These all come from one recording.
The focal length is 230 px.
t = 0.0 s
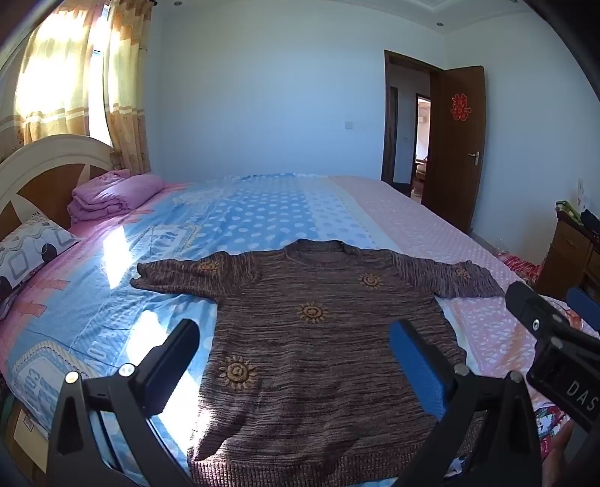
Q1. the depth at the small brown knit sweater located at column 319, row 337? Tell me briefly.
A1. Around 0.33 m.

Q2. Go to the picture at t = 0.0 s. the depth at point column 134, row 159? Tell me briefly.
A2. Around 1.40 m.

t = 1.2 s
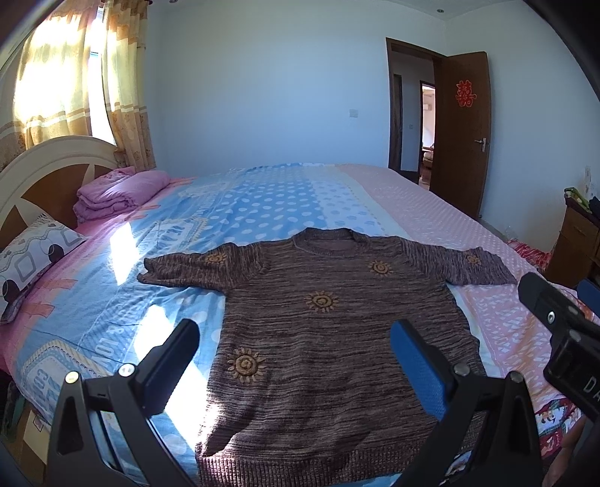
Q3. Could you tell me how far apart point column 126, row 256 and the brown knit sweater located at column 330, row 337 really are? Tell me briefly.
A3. Roughly 0.59 m in a straight line.

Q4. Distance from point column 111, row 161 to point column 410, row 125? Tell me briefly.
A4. 4.57 m

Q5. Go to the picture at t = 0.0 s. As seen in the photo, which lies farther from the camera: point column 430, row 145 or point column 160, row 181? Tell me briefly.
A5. Point column 430, row 145 lies farther out.

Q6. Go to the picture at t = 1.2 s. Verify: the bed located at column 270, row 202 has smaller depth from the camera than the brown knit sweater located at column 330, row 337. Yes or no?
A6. no

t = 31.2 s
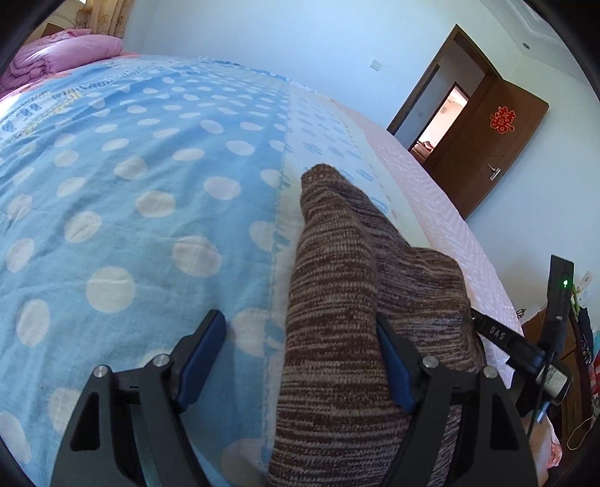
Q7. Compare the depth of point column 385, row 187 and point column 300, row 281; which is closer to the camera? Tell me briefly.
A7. Point column 300, row 281, by the look of it.

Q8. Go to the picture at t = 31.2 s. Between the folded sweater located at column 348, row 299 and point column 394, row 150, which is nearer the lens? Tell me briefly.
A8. The folded sweater located at column 348, row 299, it seems.

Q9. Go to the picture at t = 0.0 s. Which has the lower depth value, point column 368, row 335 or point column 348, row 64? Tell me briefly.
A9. The closer one is point column 368, row 335.

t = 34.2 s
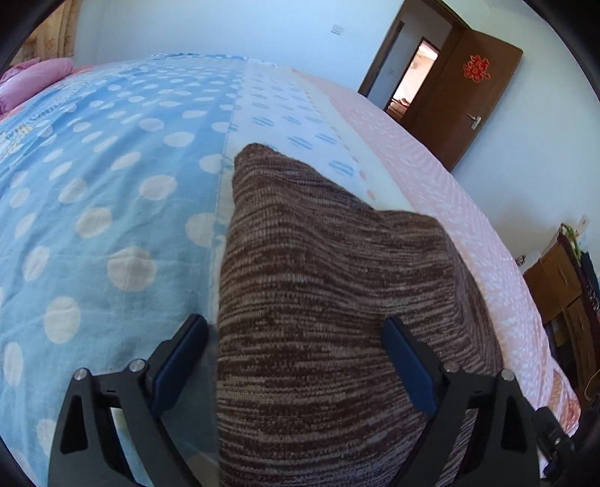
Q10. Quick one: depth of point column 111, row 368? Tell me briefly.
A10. 0.07 m from the camera.

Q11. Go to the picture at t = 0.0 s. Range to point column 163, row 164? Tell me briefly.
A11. That's 2.15 m.

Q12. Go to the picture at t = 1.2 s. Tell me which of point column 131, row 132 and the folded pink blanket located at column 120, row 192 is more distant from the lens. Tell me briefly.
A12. That's point column 131, row 132.

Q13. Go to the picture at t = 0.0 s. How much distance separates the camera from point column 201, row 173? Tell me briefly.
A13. It's 2.26 m away.

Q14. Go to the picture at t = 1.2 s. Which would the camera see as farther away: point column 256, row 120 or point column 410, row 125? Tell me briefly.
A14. It would be point column 410, row 125.

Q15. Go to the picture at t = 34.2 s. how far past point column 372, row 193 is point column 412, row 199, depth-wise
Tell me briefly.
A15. By about 0.04 m.

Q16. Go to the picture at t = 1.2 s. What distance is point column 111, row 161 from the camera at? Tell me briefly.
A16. Close to 1.11 m.

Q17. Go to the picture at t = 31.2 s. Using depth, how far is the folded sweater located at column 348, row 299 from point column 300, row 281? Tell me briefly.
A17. Roughly 0.03 m in a straight line.

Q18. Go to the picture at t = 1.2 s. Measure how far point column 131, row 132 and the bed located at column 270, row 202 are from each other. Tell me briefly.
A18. Straight line: 1.45 m.

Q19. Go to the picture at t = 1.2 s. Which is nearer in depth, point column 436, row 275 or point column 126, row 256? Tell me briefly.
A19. point column 436, row 275

